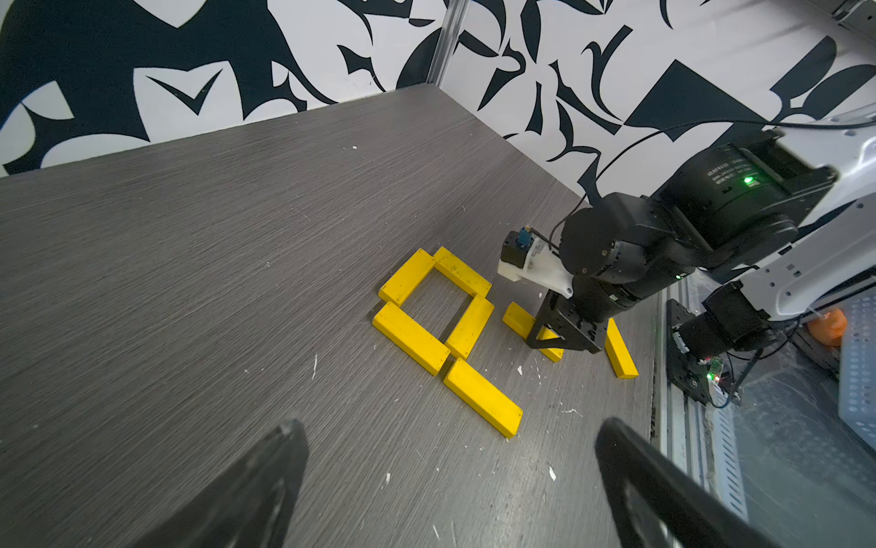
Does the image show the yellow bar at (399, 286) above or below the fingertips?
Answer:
In the image, the yellow bar at (399, 286) is above the fingertips.
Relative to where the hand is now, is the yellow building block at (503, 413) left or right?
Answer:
Going by the photo, right.
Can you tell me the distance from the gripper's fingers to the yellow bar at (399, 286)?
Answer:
I'd put it at 28.3 centimeters.
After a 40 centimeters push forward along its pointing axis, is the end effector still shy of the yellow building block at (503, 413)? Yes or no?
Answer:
no
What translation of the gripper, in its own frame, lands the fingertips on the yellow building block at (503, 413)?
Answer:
Shift 6.3 centimeters to the right, 19.2 centimeters down and 16.2 centimeters forward.
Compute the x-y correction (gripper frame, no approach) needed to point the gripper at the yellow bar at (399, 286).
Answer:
To line the gripper up with the yellow bar at (399, 286) in its own frame, it should move 5.4 centimeters to the left and 10.2 centimeters down.
